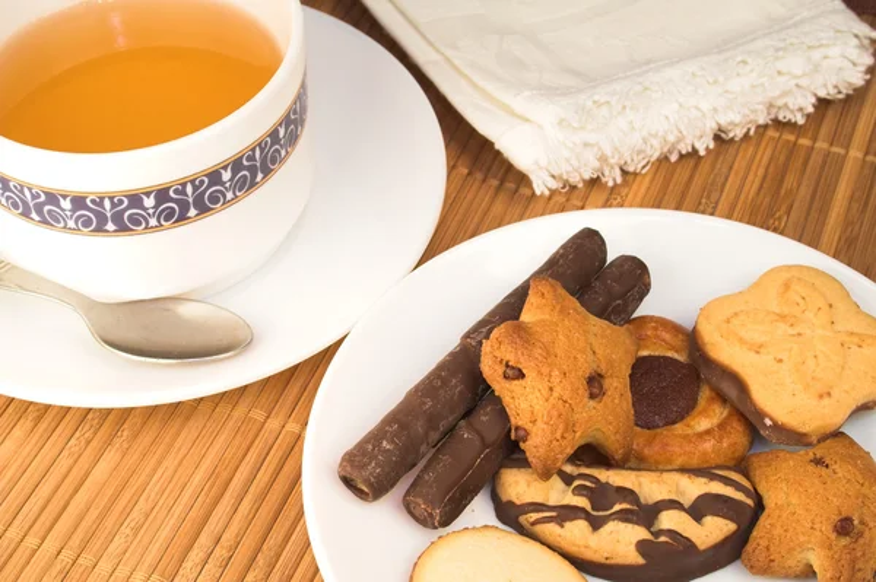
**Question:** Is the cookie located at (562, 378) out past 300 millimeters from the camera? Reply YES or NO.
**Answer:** YES

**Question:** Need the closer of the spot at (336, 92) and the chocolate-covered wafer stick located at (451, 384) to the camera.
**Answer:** The chocolate-covered wafer stick located at (451, 384)

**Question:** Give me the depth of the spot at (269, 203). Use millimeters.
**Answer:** 417 millimeters

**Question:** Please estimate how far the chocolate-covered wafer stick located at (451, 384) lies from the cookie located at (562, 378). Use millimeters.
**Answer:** 29 millimeters

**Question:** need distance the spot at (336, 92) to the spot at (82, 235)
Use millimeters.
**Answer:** 111 millimeters

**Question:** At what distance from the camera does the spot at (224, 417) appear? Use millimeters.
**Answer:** 434 millimeters

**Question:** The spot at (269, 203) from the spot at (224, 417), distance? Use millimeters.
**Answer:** 61 millimeters

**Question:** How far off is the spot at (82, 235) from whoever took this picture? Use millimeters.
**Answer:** 395 millimeters

